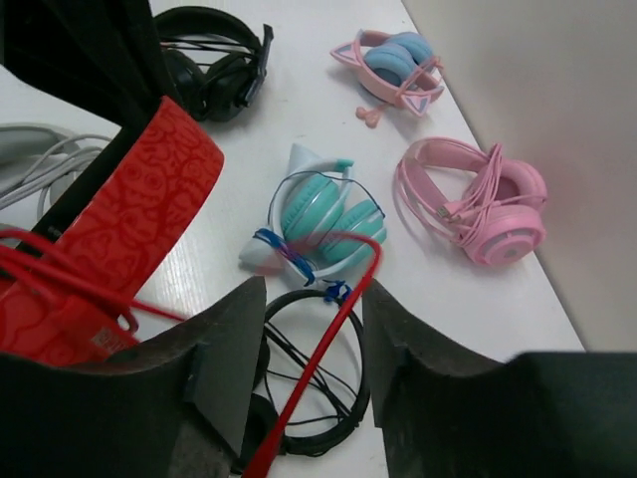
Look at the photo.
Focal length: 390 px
lateral offset of the headphones at 494,223 from the gripper fingers? No need to be exact. Tell me briefly.
My estimate is 216 mm right.
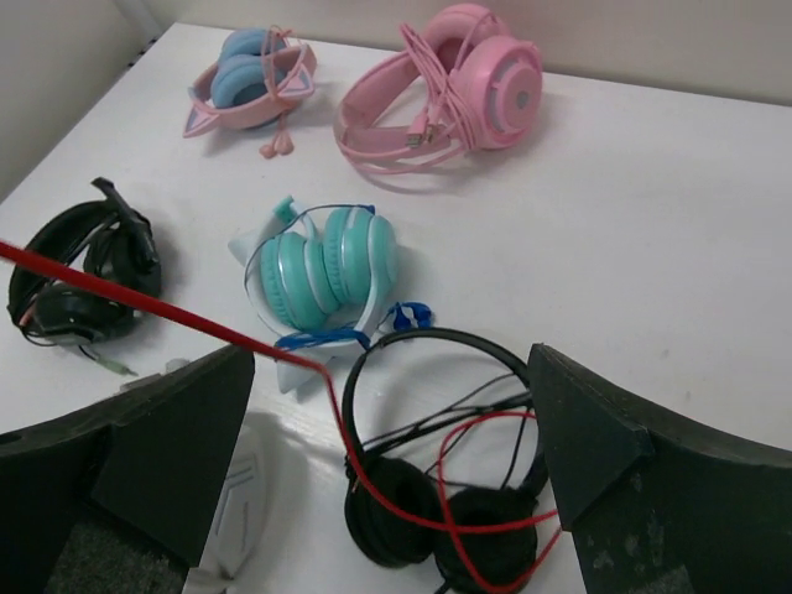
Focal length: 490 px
lateral offset of the headphones at 483,73 from the gripper fingers? No need to be exact. Tell me briefly.
My estimate is 73 mm right.
